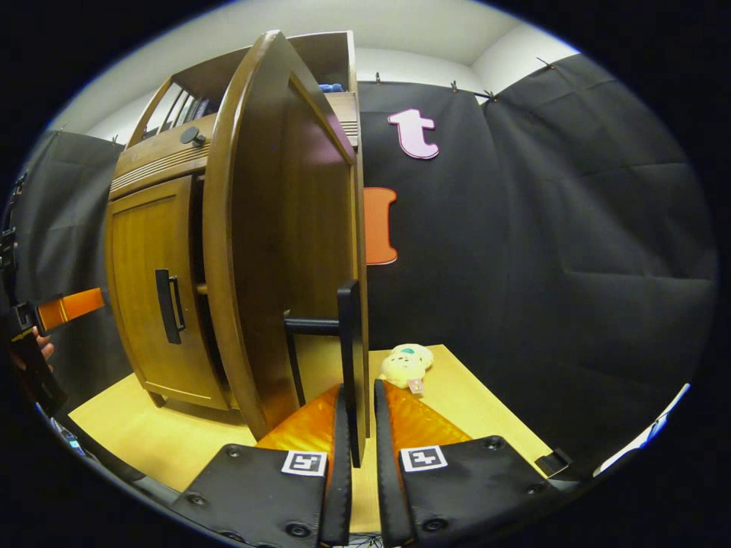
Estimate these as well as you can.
How far into the scene is the small plush toy near [405, 364], counting from the camera (centimetres)? Answer in a sentence. Answer: The camera sees the small plush toy near [405, 364] at a depth of 64.8cm.
Please verify whether the lens is less than 10cm from the point at [440, 450]. (yes/no) Answer: Yes.
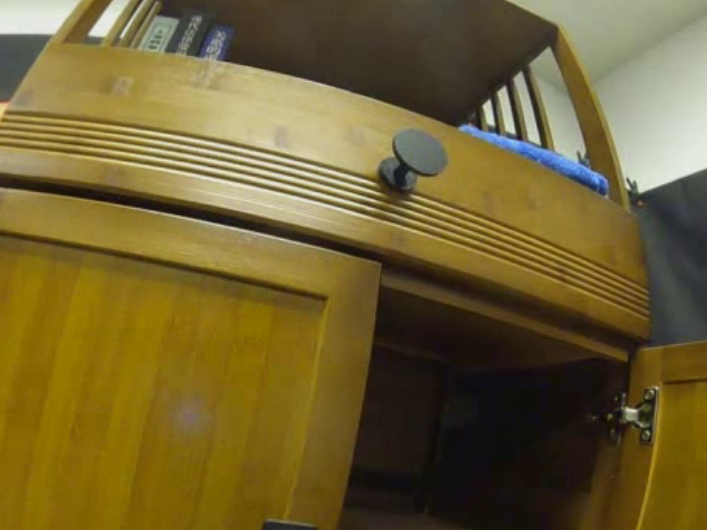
How far into the scene is the shoe cabinet near [312, 182], counting from the camera (centimetres)? Answer in a sentence. Answer: The camera sees the shoe cabinet near [312, 182] at a depth of 31.3cm.
Please verify whether the lens is less than 12cm from the point at [162, 216]. (yes/no) Answer: No.
